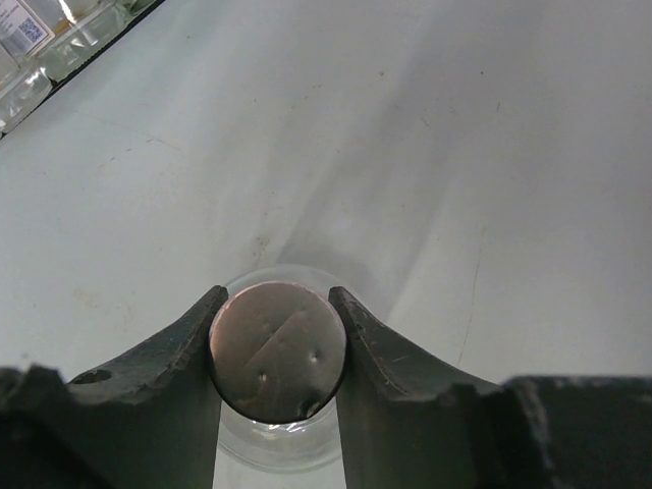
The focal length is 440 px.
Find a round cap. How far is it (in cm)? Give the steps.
Position in the image: (277, 357)
Edge pixels: (277, 281), (277, 424)
Apparent size = 424 − 281 = 143 px
Actual size ≈ 3.1 cm
Distance from the camera = focal length × actual size / apparent size = 440 × 3.1 / 143 = 9.5 cm
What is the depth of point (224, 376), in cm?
9.6
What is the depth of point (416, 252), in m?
0.343
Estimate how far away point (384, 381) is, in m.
0.073
